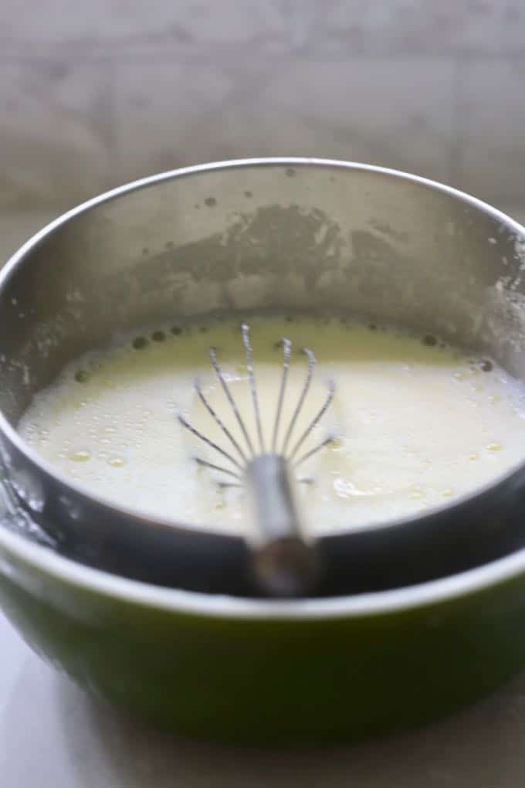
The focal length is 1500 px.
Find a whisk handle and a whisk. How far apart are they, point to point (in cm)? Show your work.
Whisk handle: at (278, 530), depth ≈ 57.8 cm
Whisk: at (270, 474), depth ≈ 62.7 cm
Difference across the image ≈ 1.9 cm
Depth difference = 62.7 − 57.8 = 4.9 cm
Distance = √(difference across the image² + depth difference²) = √(1.9² + 4.9²) = 5.3 cm
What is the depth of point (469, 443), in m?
0.864
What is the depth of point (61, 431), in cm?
86.8
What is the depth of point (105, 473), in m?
0.827
